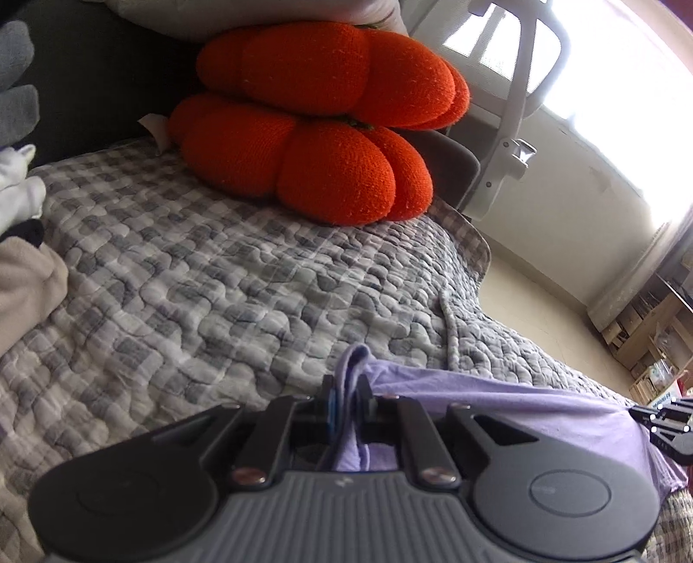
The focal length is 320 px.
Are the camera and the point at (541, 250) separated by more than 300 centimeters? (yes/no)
no
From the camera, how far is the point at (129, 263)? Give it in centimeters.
18.0 centimeters from the camera.
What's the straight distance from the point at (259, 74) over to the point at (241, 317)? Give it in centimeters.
About 23.8 centimeters apart.
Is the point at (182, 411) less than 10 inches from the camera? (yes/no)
yes
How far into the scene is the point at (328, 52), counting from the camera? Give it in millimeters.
231 millimeters or so.
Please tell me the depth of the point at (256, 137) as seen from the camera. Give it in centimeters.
I'd say 27.3 centimeters.
